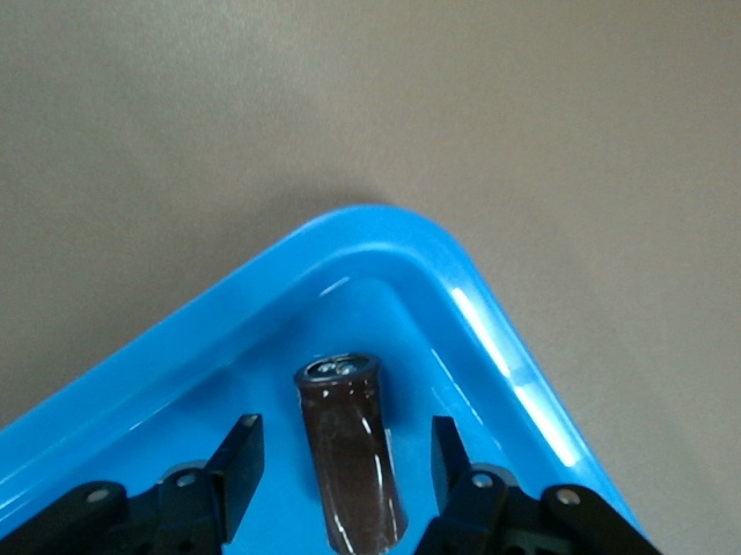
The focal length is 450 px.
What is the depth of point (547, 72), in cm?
16.5
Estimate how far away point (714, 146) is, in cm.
17.5
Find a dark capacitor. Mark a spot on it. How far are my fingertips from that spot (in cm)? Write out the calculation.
Where the fingertips would meet: pixel (346, 451), depth ≈ 16.4 cm
Dark capacitor: pixel (350, 454), depth ≈ 13.8 cm
Ahead = object depth - fingertip depth = 13.8 - 16.4 = -2.6 cm
Right of the fingertips ≈ 0.3 cm
Down from the fingertips ≈ -0.9 cm
Distance = √(ahead² + right² + down²) = √((-2.6)² + 0.3² + (-0.9)²) = 2.8 cm
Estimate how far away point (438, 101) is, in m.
0.16
